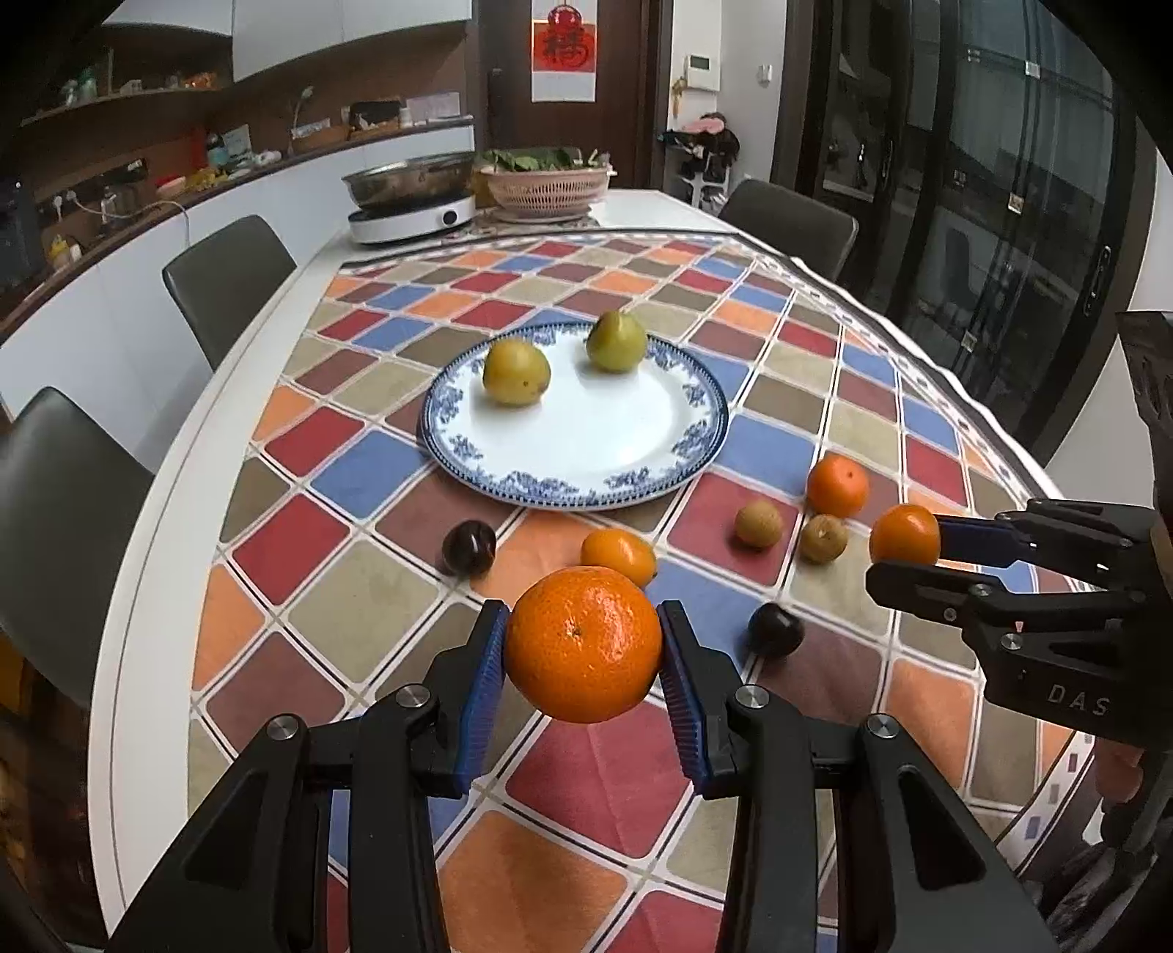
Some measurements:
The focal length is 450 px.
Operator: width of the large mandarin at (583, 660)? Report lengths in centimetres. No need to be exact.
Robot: 4
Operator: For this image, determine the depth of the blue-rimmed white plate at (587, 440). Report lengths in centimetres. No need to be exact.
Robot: 30
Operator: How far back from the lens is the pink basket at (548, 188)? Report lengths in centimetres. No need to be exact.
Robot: 63
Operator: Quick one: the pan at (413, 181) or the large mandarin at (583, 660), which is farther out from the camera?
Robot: pan
